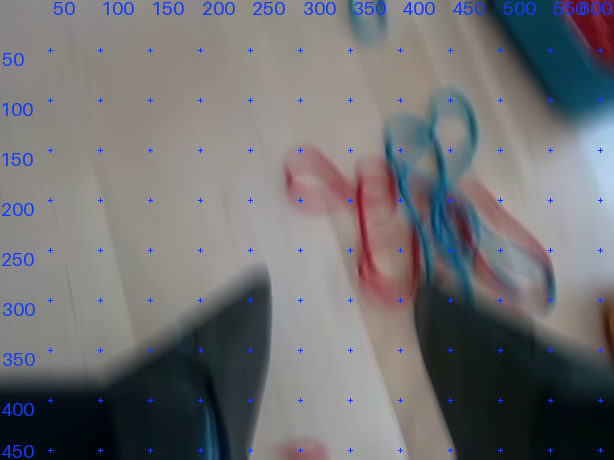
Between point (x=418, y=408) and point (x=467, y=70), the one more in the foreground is point (x=418, y=408).
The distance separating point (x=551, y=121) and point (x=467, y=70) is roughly 0.066 meters.
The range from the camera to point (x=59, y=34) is 0.184 meters.
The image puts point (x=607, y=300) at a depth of 0.242 meters.
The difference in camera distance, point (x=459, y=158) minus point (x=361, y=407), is 0.056 meters.
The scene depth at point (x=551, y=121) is 0.270 meters.
